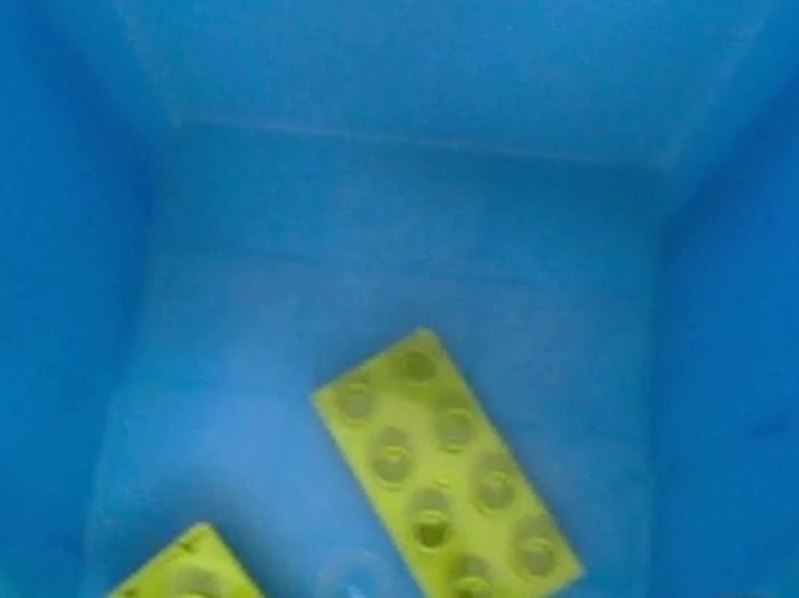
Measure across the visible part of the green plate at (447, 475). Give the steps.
Real size ≈ 3.2 cm
Opposite edges: (384, 524), (509, 447)
Apparent size = √((509 - 384)² + (524 - 447)²) = 147 px
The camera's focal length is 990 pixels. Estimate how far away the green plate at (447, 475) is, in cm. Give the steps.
Depth = focal length × real size / apparent size = 990 × 3.2 / 147 = 21.6 cm
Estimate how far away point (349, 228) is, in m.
0.248
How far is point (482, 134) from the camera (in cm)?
24.1
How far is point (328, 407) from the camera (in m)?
0.226
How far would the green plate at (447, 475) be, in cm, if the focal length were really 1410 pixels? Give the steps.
Depth = focal length × real size / apparent size = 1410 × 3.2 / 147 = 30.7 cm
